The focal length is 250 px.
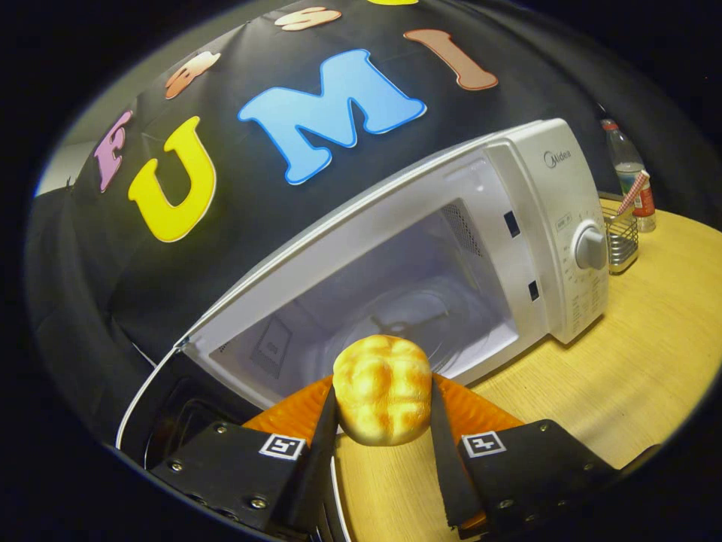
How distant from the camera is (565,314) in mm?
164

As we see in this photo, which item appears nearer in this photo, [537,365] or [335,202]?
[537,365]

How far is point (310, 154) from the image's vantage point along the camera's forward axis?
1.465ft

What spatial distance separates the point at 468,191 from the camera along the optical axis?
0.141 metres

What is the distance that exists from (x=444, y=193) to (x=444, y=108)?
0.448m

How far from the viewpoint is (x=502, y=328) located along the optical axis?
0.224 meters

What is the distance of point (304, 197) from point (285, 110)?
0.244 m

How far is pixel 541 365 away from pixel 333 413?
0.229m

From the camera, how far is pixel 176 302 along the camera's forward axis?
53.2 centimetres

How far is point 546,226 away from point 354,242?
13.0 cm

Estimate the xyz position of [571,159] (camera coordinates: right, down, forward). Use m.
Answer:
(0.139, -0.091, 0.103)

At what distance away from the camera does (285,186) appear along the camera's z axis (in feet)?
1.546

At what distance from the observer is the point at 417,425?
0.321ft

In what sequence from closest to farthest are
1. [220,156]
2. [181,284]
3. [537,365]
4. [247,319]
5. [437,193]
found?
1. [437,193]
2. [247,319]
3. [537,365]
4. [220,156]
5. [181,284]

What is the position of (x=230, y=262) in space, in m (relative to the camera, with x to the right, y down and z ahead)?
(-0.306, -0.026, 0.519)

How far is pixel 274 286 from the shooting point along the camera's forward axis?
0.498 ft

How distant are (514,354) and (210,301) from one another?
2.109 ft

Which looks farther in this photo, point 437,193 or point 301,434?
point 437,193

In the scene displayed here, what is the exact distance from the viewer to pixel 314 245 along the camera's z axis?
142mm

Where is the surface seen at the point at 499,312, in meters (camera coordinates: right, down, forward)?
(0.147, 0.050, 0.229)

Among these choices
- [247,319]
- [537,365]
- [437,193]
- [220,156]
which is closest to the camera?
[437,193]

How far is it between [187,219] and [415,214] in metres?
0.583

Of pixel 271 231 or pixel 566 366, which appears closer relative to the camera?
pixel 566 366
